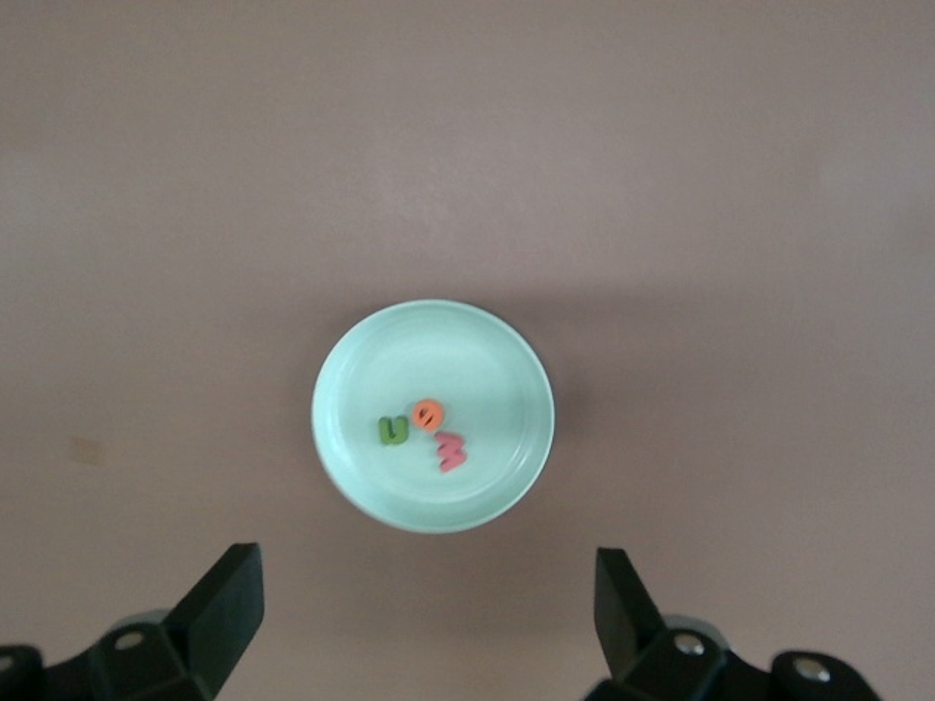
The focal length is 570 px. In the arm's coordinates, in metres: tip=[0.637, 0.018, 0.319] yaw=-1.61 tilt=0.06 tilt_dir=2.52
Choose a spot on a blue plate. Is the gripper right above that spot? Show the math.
Blue plate: pixel (443, 351)
Spot straight below the gripper: (467, 360)
Offset right in the picture ≈ -0.020 m
Offset up in the picture ≈ 0.008 m
Picture right, in the arm's axes = (cos(yaw), sin(yaw)) = (cos(-1.61), sin(-1.61)) = (-0.039, -0.999)
Picture up, in the arm's axes = (-sin(yaw), cos(yaw)) = (0.999, -0.039)
Move = offset right × picture right + offset up × picture up = -0.020 × (-0.039, -0.999) + 0.008 × (0.999, -0.039) = (0.009, 0.020) m
New position = tip + move = (0.637, 0.018) + (0.009, 0.020) = (0.646, 0.038) m
Distance to move = √(0.009² + 0.020²) = 0.022 m
Lined up (within 0.02 m)? 0.022 ≥ 0.02, so no
